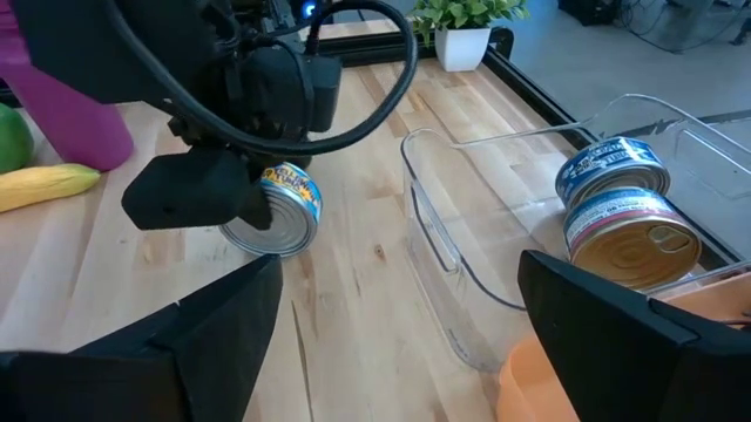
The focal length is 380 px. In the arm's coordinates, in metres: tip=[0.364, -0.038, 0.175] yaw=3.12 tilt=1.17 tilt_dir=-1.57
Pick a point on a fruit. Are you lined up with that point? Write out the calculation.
Fruit: at (32, 185)
Where the gripper would land if it went straight down: below the image
Error right in the image ≈ -0.354 m
Error up in the image ≈ 0.216 m
Image right, in the arm's axes = (cos(yaw), sin(yaw)) = (cos(3.12), sin(3.12)) = (-1.000, 0.022)
Image up, in the arm's axes = (-sin(yaw), cos(yaw)) = (-0.022, -1.000)
Move = error right × image right + error up × image up = -0.354 × (-1.000, 0.022) + 0.216 × (-0.022, -1.000) = (0.349, -0.224) m
Goal = tip + move = (0.364, -0.038) + (0.349, -0.224) = (0.713, -0.262) m
Distance to move = √(0.349² + (-0.224)²) = 0.415 m
Lined up (within 0.02 m)? 0.415 ≥ 0.02, so no
